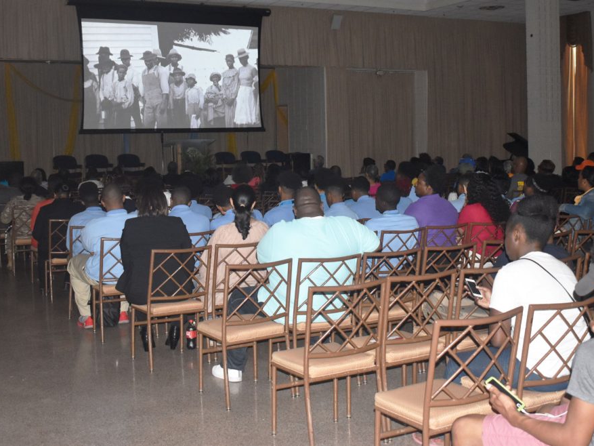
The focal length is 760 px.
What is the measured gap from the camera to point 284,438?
3.48 m

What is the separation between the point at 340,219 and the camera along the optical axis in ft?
13.2

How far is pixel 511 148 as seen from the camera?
1522 cm

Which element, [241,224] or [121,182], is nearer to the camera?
[241,224]

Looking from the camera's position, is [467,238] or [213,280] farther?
[467,238]

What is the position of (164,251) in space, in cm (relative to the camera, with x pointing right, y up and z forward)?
(-76, -16, 440)

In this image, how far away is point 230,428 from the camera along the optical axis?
363 centimetres

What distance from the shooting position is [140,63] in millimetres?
13511

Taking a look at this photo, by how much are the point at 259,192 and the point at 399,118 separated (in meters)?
8.83

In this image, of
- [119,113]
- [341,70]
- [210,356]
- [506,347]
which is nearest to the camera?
[506,347]

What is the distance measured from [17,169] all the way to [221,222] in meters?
9.67

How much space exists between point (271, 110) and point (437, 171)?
43.2ft

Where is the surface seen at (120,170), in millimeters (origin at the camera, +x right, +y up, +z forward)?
(-3124, 927, 13474)

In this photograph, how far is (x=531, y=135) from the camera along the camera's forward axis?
13098 millimetres

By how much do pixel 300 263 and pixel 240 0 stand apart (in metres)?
11.3

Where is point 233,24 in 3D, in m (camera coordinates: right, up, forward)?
(-1.19, 3.73, 14.28)

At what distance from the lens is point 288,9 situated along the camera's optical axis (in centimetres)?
1510

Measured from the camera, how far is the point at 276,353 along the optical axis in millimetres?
3464

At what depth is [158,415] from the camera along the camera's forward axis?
12.6 feet

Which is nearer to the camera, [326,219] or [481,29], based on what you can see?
[326,219]

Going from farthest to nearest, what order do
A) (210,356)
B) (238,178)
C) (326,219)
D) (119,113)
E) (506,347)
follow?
(119,113), (238,178), (210,356), (326,219), (506,347)

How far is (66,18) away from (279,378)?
10.6 m

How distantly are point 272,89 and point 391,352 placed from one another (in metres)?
15.8
